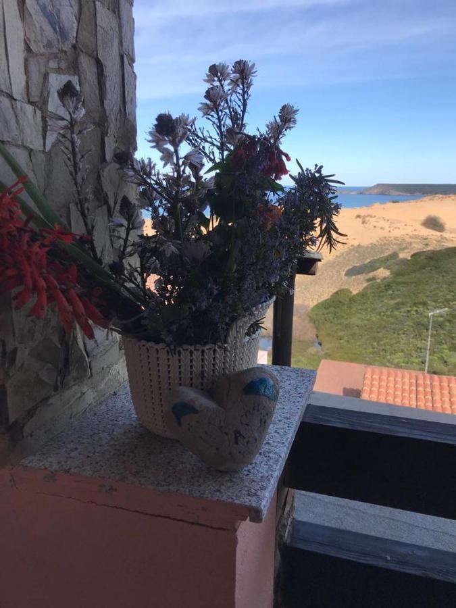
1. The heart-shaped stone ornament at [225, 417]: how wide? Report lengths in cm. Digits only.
11.7
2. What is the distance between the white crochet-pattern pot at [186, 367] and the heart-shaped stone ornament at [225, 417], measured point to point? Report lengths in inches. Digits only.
3.4
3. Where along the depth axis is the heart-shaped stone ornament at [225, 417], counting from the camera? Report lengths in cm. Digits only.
68.8
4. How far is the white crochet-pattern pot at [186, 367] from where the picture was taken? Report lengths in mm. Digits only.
744
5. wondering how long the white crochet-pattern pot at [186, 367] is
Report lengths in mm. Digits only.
195
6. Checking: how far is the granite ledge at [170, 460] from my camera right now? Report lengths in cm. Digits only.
76.5
